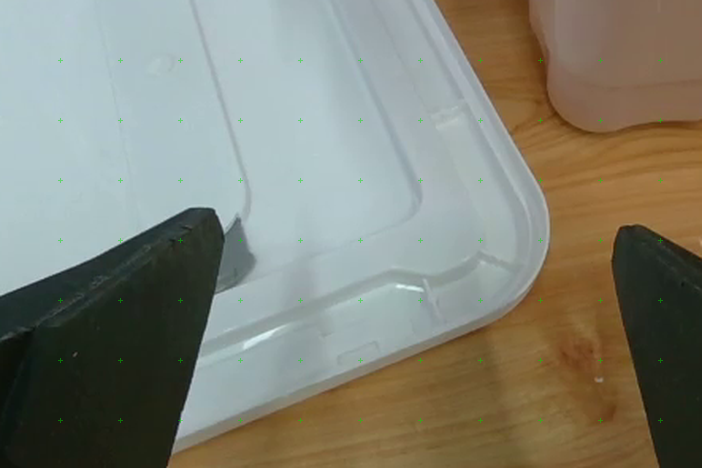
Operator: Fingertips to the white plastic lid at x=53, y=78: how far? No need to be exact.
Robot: approx. 20 centimeters
